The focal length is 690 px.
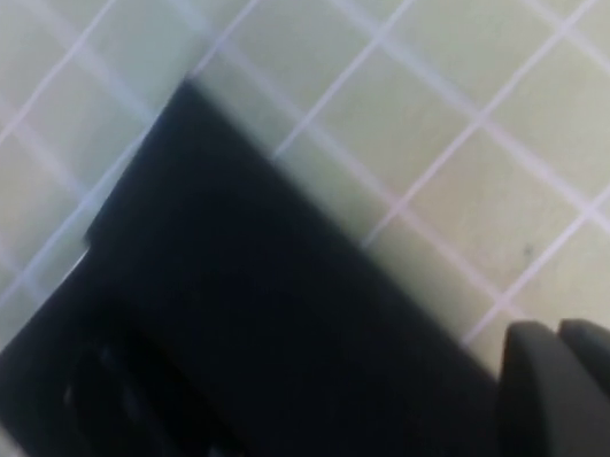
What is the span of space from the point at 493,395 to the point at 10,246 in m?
0.199

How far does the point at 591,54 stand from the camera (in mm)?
250

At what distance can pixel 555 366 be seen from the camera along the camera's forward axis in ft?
0.288

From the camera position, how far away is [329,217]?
0.259 m

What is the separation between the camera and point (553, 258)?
242 mm

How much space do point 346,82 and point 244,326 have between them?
10.1 centimetres

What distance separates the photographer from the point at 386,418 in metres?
0.233

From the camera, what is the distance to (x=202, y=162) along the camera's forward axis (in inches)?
10.10

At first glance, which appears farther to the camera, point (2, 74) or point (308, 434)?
point (2, 74)

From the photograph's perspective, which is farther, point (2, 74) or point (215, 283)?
point (2, 74)

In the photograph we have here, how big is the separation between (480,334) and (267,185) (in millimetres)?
92

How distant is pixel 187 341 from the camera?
243 millimetres

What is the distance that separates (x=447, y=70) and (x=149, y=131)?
116mm

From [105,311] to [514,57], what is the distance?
0.173 metres

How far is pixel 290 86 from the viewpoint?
27.3cm

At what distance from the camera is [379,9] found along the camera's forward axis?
0.884 ft

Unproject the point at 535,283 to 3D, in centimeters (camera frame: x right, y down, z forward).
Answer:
(7.9, 1.9, 24.3)

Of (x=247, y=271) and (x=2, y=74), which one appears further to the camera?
(x=2, y=74)

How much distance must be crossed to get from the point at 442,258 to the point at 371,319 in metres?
0.036

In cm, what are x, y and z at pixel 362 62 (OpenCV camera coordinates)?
(2.2, -6.3, 26.8)

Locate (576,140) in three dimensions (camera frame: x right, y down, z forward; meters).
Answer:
(0.094, -0.030, 0.247)
